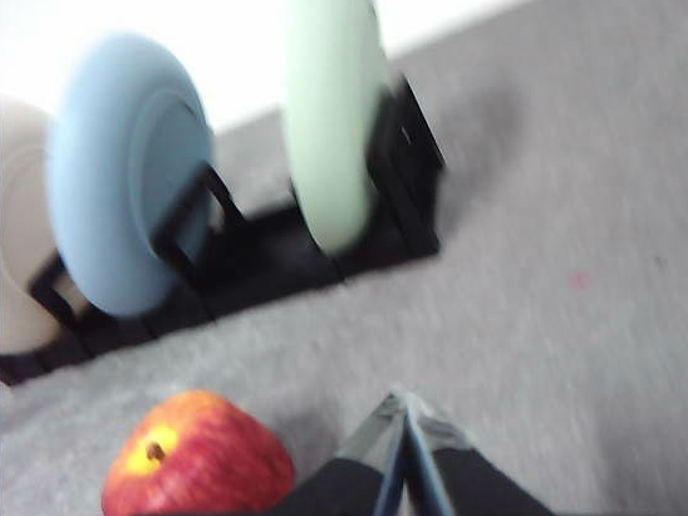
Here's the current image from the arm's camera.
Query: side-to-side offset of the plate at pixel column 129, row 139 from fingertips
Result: 16.6 centimetres left.
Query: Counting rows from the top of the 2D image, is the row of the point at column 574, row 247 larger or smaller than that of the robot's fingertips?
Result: Smaller.
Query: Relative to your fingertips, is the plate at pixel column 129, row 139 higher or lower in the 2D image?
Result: Higher.
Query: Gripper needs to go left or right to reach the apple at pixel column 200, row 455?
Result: Left.
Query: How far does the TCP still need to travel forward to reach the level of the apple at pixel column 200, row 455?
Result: 7.1 centimetres.
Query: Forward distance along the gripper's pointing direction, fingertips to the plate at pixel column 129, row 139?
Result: 23.8 centimetres.
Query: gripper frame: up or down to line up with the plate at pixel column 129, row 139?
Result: Up.
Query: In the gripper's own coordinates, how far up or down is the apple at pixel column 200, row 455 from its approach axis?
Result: 6.7 centimetres down.
